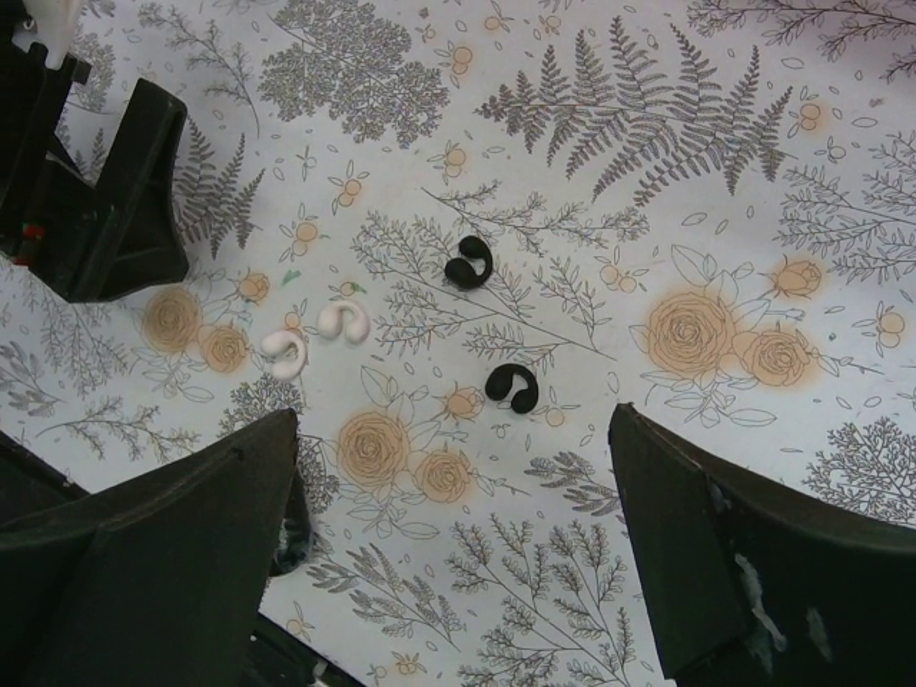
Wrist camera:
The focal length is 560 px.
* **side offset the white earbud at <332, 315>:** 67 millimeters to the left
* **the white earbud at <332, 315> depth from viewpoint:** 303 millimeters
